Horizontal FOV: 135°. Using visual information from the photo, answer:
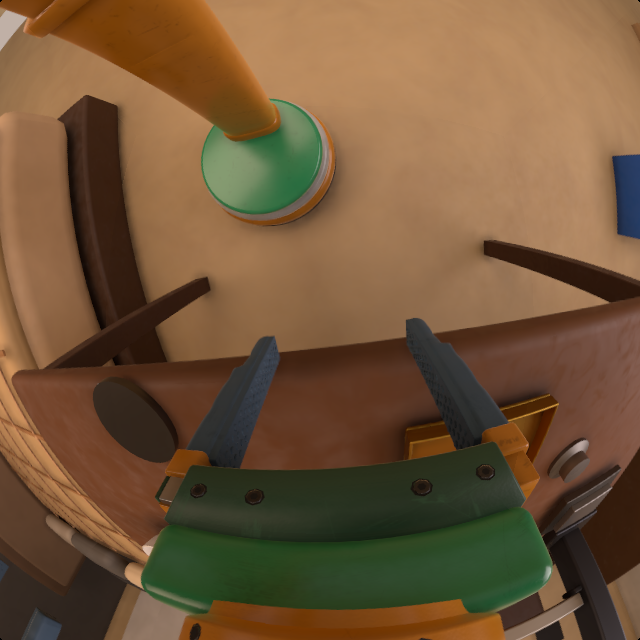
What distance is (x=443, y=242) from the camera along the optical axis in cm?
87.3

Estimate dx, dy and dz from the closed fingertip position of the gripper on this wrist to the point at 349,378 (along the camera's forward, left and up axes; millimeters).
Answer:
(14, -7, -28)

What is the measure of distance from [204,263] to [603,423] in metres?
1.16

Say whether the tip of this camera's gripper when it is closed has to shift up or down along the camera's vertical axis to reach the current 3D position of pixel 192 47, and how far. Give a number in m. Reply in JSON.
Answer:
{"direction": "up", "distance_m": 0.361}

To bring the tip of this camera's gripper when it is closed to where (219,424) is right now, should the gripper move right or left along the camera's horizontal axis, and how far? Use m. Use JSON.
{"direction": "left", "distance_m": 0.051}

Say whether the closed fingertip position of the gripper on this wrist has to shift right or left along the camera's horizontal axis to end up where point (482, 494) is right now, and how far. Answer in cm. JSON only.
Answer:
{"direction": "right", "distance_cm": 2.0}

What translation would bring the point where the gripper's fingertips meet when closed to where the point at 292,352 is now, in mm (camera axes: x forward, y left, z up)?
(38, 34, -12)

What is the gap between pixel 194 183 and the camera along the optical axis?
838 millimetres

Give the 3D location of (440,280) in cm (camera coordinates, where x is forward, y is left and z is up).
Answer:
(92.2, -44.1, 14.5)

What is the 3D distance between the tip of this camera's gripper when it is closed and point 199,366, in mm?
119

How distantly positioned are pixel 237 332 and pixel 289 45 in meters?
1.15

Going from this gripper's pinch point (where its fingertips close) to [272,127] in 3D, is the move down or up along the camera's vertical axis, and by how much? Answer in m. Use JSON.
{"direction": "up", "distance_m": 0.509}

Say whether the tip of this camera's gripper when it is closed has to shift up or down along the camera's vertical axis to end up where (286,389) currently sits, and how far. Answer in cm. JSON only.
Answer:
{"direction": "down", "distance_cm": 3.7}

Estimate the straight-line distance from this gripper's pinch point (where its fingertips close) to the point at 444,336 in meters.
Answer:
0.08

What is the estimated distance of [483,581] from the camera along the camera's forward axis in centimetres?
2.4

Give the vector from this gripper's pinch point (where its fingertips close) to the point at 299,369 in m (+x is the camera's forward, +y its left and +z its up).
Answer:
(0.019, 0.027, -0.022)

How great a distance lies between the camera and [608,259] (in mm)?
801

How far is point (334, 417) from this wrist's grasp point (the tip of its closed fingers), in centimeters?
6.6

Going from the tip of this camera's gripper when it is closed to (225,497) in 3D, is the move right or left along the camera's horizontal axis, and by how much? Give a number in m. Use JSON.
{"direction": "left", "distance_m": 0.035}

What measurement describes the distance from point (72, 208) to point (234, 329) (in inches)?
33.06
